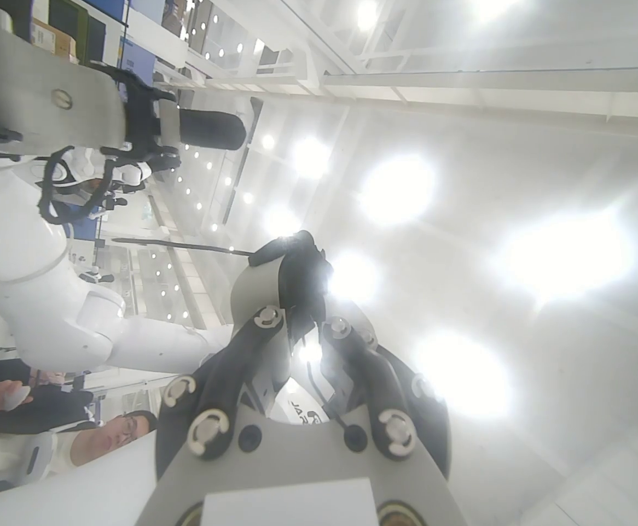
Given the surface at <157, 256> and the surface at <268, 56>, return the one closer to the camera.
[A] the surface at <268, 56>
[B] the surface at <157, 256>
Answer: A
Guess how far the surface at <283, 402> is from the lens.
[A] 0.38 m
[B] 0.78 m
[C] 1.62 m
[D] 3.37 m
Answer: A
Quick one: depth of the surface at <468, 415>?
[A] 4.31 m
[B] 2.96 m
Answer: A
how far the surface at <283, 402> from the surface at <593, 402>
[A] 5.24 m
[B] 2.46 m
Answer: A
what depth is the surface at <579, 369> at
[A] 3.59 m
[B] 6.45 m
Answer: A
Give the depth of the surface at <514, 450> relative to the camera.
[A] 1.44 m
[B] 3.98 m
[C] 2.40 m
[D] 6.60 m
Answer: B
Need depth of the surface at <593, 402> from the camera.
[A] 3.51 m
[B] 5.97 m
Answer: A
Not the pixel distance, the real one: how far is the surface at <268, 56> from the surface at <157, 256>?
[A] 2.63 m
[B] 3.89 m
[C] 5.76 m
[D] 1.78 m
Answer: C
